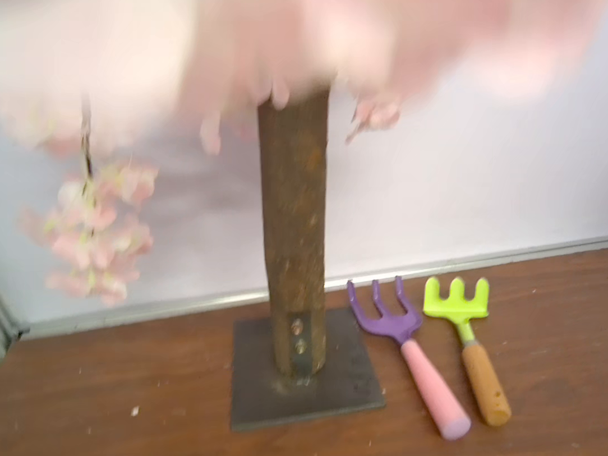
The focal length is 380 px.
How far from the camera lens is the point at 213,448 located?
0.300 metres

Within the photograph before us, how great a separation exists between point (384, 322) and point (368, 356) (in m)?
0.049

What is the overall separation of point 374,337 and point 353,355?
3.4cm

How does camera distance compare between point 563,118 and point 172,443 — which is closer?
point 172,443

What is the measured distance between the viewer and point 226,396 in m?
0.344

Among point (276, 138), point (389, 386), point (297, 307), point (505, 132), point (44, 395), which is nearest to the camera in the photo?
point (276, 138)

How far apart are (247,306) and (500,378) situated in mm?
281

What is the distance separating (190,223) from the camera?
0.440 metres

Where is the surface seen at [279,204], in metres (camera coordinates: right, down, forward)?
(-0.016, -0.013, 0.264)

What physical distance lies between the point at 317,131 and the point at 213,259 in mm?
269

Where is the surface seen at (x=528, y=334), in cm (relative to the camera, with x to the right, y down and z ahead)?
(23.6, 10.6, 38.2)

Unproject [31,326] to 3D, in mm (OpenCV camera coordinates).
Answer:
(-331, 114, 457)

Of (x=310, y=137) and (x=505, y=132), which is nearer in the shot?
(x=310, y=137)

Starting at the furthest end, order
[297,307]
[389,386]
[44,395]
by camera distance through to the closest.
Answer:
[44,395], [389,386], [297,307]

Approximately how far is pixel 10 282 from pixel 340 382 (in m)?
0.391

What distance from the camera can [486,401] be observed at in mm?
300

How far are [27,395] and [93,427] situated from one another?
0.099 metres

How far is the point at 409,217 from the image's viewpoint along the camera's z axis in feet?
1.607

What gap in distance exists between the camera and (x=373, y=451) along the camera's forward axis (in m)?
0.287

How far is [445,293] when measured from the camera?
0.454 metres

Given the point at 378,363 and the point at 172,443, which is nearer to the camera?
the point at 172,443

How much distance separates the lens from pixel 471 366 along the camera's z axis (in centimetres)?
33.0

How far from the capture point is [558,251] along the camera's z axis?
51.7 centimetres
